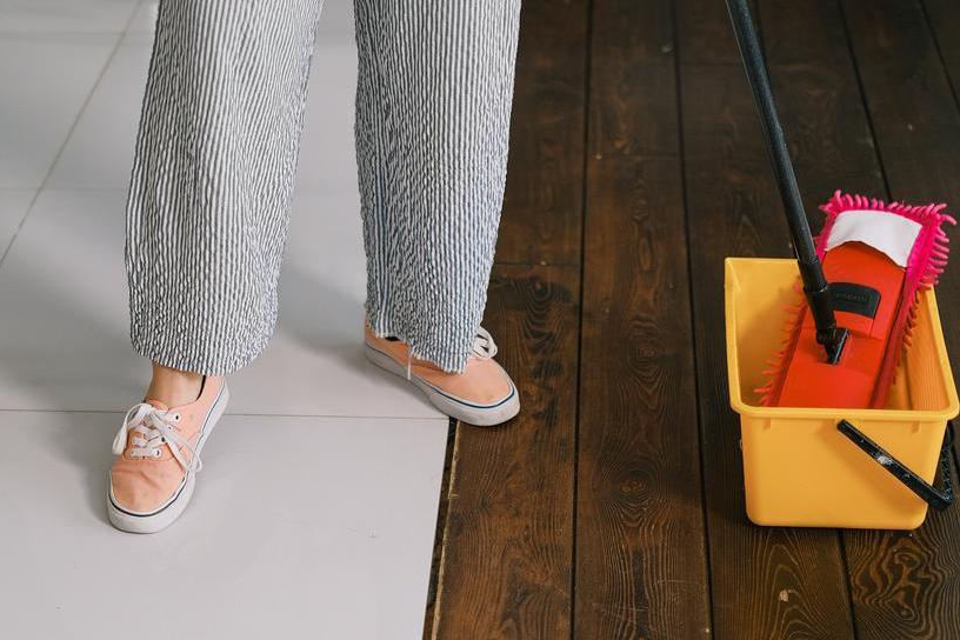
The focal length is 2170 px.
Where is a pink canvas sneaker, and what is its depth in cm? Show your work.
Pixel: (453, 387)
Edges: (364, 345), (519, 405)
Size in pixels = √((519 - 364)² + (405 - 345)²) = 166 px
Physical size ≈ 22.7 cm
Depth = focal length · physical size / size in pixels = 2170 · 22.7 / 166 = 296.7 cm
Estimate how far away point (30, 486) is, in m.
2.898
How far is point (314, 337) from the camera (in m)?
3.152
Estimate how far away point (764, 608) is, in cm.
266.4
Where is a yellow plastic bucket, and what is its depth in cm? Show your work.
Pixel: (813, 437)
Edges: (728, 259), (914, 527)
Size in pixels = √((914 - 728)² + (527 - 259)²) = 326 px
Physical size ≈ 40.6 cm
Depth = focal length · physical size / size in pixels = 2170 · 40.6 / 326 = 270.3 cm
